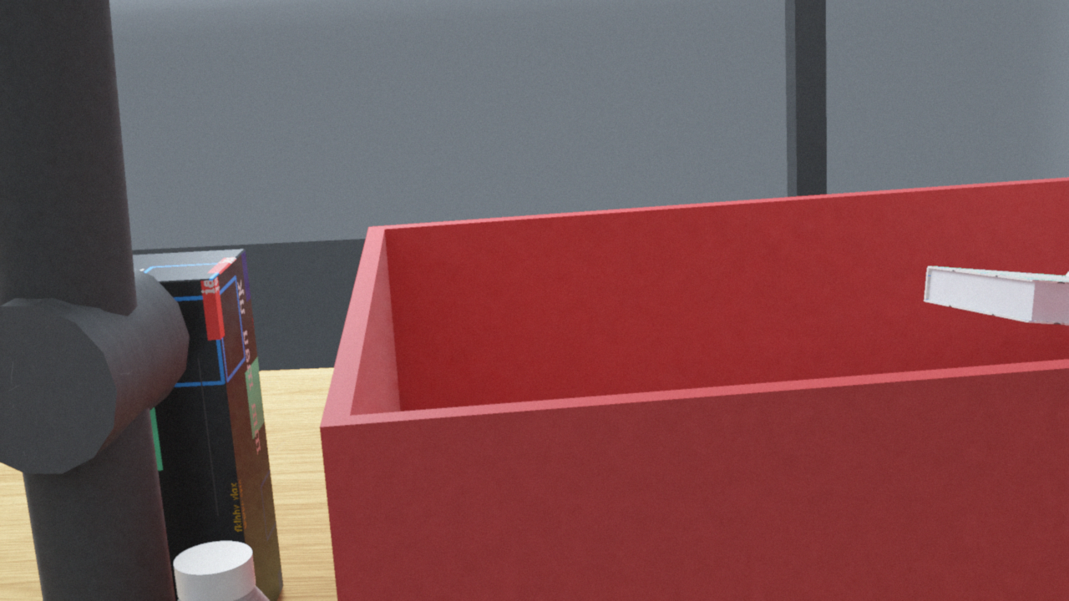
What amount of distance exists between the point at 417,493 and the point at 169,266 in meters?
0.235

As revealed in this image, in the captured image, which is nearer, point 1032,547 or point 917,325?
point 1032,547

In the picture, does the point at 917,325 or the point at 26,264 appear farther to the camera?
the point at 917,325

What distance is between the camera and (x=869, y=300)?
0.926 meters

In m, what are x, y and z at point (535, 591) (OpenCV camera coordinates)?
(0.000, 0.115, 0.535)

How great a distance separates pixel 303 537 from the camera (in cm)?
83.3

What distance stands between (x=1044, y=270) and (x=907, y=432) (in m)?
0.454

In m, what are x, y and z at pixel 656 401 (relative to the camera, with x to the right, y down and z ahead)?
(0.047, 0.039, 0.519)

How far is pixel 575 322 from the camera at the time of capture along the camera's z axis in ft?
3.000

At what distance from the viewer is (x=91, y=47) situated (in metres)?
0.553

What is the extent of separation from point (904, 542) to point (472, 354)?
1.388ft

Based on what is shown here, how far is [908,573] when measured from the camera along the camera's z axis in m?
0.545

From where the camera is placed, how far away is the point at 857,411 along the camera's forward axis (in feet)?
1.727

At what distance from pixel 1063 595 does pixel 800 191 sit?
7.355 ft

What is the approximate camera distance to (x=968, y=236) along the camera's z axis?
0.920 metres

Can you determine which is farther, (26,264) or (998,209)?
(998,209)

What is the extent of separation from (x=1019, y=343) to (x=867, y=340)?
0.108 metres

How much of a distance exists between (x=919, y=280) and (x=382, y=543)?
0.524 metres

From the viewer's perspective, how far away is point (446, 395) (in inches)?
36.23

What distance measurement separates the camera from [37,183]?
55.2 centimetres

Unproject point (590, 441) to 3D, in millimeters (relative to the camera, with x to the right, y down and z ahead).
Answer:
(22, 54, 522)
